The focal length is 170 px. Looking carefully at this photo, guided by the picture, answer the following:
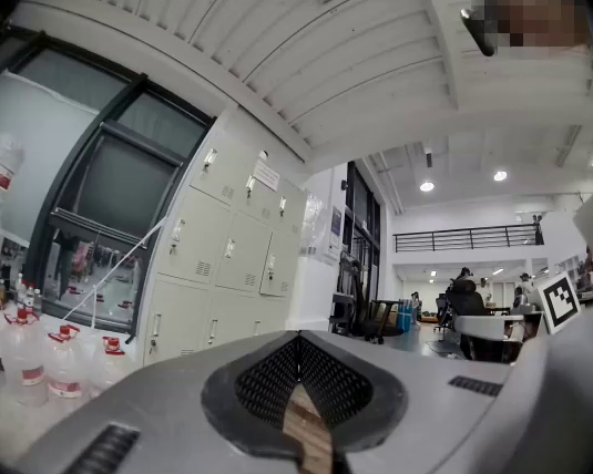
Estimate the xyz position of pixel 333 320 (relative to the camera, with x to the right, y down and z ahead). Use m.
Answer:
(0.484, 1.107, 2.034)

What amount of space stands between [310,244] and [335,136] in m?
1.51

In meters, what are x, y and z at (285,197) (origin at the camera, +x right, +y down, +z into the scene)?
(-0.087, -0.310, 1.297)

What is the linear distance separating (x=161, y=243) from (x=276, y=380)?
33.41 inches

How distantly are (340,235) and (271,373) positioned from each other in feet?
9.56

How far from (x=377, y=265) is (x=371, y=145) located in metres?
4.56

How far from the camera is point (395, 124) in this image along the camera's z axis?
146.0 cm

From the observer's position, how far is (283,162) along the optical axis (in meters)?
2.00

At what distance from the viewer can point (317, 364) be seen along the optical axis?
80 millimetres

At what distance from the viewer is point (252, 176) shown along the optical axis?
3.544 feet

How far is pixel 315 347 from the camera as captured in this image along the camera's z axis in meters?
0.08

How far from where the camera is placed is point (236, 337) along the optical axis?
873mm

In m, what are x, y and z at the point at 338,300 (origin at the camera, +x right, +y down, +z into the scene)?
(0.503, 0.759, 1.878)

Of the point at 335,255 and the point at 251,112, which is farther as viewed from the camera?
the point at 335,255

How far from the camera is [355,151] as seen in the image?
5.884ft

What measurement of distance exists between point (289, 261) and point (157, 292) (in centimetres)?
87.7

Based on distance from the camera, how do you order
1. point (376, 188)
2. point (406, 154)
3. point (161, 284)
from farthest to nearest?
point (376, 188)
point (406, 154)
point (161, 284)

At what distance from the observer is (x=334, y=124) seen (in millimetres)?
1824

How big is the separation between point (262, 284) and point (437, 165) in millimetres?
6201

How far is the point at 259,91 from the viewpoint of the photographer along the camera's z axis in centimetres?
154.1

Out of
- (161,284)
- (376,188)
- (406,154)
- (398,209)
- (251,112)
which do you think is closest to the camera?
(161,284)

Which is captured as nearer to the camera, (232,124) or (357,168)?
(232,124)
